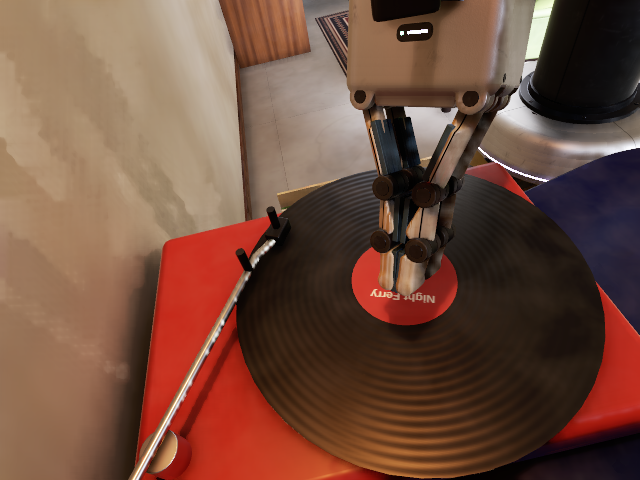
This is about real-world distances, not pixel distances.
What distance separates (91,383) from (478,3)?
1.151 ft

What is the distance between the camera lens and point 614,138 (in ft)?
2.026

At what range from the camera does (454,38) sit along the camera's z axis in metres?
0.179

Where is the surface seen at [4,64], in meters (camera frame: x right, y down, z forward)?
(-0.234, -0.130, 0.285)

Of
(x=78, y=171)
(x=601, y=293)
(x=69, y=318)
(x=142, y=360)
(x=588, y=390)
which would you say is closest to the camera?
(x=588, y=390)

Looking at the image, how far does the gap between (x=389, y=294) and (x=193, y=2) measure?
116.9cm

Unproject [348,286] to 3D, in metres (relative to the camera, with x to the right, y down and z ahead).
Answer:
(0.025, 0.041, 0.339)

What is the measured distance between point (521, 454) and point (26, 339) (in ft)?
1.054

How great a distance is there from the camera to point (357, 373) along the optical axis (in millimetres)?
288

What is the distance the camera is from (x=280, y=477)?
0.869 ft

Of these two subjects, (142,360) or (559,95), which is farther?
(559,95)

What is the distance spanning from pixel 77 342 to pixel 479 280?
32.3 cm

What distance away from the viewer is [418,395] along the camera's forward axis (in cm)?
27.1

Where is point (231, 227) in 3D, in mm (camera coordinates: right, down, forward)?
(-99, -14, 430)

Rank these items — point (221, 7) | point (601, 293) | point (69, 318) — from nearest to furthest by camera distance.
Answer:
point (69, 318) → point (601, 293) → point (221, 7)

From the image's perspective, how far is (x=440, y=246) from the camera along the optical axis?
24.5 cm

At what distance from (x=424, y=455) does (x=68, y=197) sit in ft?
1.108

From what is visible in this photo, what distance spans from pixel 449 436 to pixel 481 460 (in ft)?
0.072

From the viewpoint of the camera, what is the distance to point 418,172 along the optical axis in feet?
0.819

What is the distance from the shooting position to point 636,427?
275 millimetres

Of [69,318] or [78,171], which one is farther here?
[78,171]

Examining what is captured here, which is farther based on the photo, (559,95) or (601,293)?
(559,95)

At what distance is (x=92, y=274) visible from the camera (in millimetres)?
331
